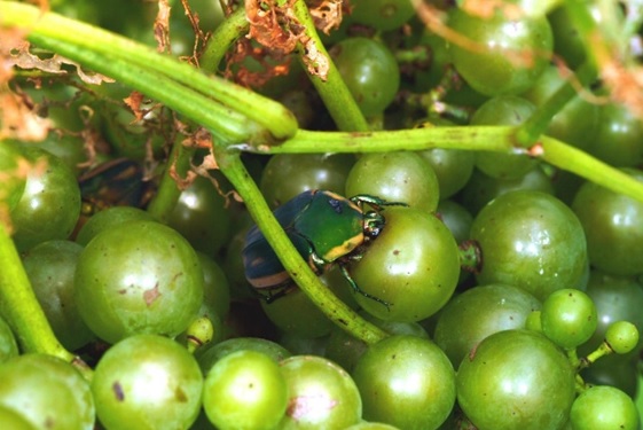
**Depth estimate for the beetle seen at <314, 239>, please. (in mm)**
194 mm

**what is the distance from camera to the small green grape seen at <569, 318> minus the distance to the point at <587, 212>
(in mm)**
-39 mm

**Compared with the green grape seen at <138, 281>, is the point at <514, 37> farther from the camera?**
yep

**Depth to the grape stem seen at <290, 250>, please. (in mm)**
183 mm

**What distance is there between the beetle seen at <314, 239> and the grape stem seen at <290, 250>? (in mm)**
11 mm

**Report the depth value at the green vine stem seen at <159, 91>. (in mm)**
167 mm

